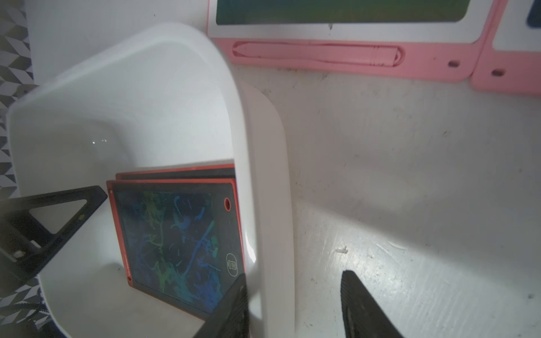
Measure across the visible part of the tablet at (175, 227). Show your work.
True size ≈ 12.5 cm
Opposite edges: (171, 179), (183, 310)
Size in the image = √((183 − 171)² + (310 − 179)²) = 132 px
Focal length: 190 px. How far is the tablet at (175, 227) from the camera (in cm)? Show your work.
Distance = focal length × true size / size in the image = 190 × 12.5 / 132 = 18.0 cm
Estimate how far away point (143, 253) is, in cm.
20.7
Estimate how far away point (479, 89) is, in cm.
9.7
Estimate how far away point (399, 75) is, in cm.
10.9
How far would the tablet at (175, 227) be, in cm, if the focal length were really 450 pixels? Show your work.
Distance = focal length × true size / size in the image = 450 × 12.5 / 132 = 42.6 cm
